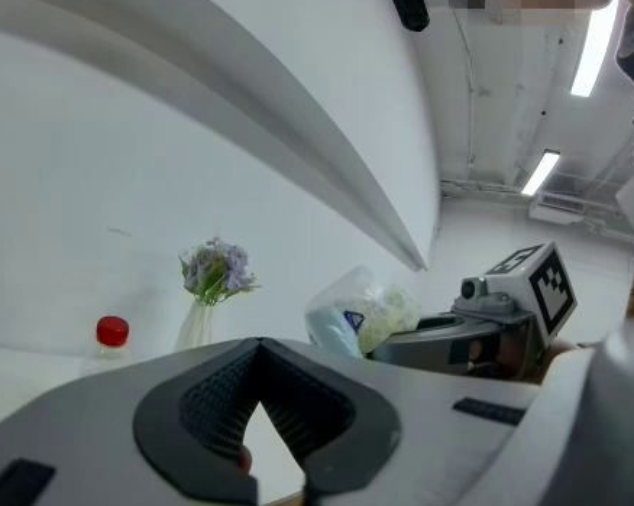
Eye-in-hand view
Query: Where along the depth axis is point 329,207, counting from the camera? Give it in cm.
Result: 92.7 cm
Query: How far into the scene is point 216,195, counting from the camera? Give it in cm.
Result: 47.3 cm
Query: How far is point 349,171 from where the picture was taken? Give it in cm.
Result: 86.8 cm
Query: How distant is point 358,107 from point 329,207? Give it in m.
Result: 0.407 m
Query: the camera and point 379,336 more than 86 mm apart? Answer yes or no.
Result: yes
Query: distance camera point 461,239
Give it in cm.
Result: 416.5 cm
